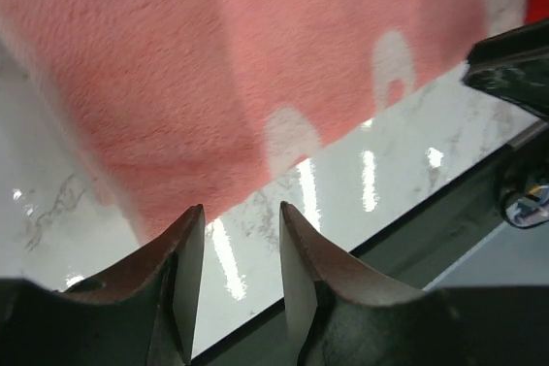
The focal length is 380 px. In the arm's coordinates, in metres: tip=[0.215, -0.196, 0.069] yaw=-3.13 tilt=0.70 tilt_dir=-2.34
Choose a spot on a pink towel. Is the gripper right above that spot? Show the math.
Pink towel: pixel (198, 58)
Where the gripper would land: (208, 187)
Gap right in the picture ≈ -0.002 m
Gap up in the picture ≈ 0.056 m
Picture right, in the arm's axes = (cos(yaw), sin(yaw)) = (cos(-3.13), sin(-3.13)) = (-1.000, -0.012)
Picture up, in the arm's axes = (-sin(yaw), cos(yaw)) = (0.012, -1.000)
Move = gap right * picture right + gap up * picture up = -0.002 * (-1.000, -0.012) + 0.056 * (0.012, -1.000) = (0.003, -0.056) m
Goal = tip + move = (0.215, -0.196) + (0.003, -0.056) = (0.218, -0.252) m
Distance to move = sqrt(0.003^2 + (-0.056)^2) = 0.056 m
Lined up (within 0.02 m)? 0.056 >= 0.02, so no
